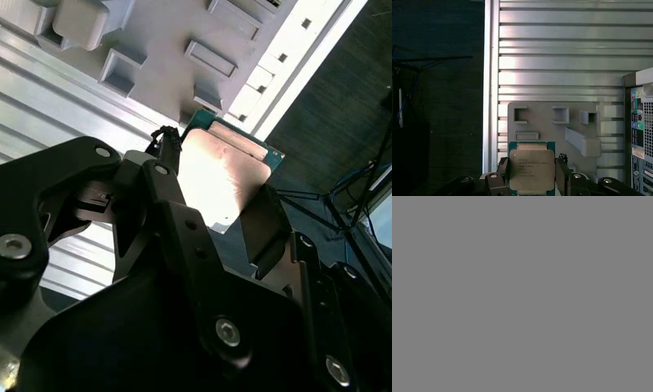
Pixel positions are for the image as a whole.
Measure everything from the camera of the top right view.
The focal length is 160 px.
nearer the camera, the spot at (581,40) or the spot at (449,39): The spot at (581,40).
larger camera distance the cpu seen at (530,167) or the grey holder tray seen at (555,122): The grey holder tray.
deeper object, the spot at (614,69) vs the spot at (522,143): The spot at (614,69).
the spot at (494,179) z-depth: 4 inches.
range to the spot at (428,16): 51 inches.
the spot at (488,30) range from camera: 16 inches.
